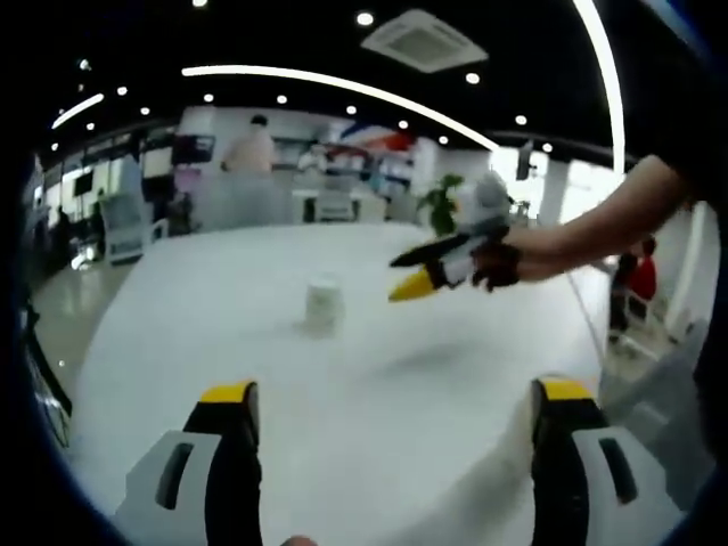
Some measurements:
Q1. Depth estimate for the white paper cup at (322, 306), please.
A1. approx. 35.1 centimeters

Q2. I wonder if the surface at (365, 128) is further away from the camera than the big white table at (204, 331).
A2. yep

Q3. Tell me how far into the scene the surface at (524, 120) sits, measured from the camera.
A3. approx. 269.0 centimeters

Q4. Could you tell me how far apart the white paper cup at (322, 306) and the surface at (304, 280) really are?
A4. approx. 20.8 centimeters

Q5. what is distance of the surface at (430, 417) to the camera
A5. approx. 23.1 centimeters

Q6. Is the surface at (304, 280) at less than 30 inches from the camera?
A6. yep

